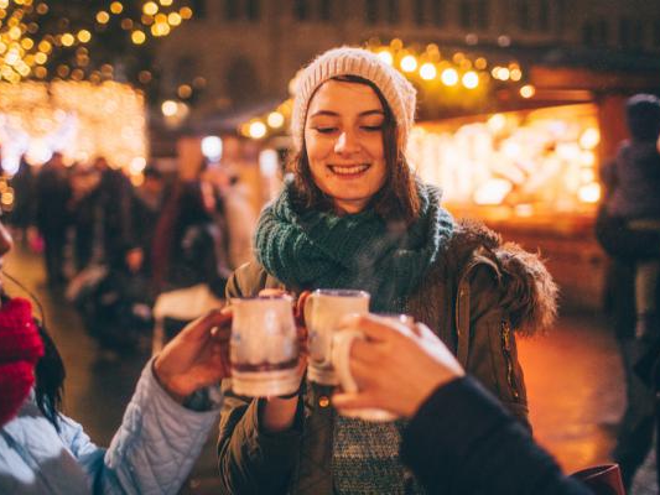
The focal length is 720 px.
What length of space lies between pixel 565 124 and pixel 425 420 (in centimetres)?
1117

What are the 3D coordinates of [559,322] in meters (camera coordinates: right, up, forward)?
(3.10, -1.02, 9.78)

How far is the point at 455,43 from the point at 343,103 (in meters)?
9.53

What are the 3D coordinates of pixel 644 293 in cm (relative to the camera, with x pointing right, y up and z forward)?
(213, -31, 488)

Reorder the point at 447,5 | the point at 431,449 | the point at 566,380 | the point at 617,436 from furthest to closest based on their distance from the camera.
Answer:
1. the point at 447,5
2. the point at 566,380
3. the point at 617,436
4. the point at 431,449

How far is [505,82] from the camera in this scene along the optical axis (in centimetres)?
1101

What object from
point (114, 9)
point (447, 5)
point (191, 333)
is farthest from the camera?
point (447, 5)

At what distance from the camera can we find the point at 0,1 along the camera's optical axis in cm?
746

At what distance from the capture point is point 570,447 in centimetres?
522

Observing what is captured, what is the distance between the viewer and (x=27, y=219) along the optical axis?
20.6m

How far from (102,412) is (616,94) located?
8505 mm

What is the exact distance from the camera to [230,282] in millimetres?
2517

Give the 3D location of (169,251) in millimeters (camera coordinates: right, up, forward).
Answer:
(-1743, -47, 7800)

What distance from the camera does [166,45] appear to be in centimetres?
4085

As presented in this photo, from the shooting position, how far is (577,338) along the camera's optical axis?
872 cm

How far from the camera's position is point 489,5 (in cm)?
4837

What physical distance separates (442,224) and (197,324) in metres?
0.89

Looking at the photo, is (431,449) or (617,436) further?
(617,436)

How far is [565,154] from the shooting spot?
11.6m

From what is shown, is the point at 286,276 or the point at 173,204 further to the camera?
the point at 173,204

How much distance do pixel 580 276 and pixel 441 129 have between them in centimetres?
508

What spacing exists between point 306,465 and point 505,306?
756 mm

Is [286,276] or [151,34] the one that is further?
[151,34]
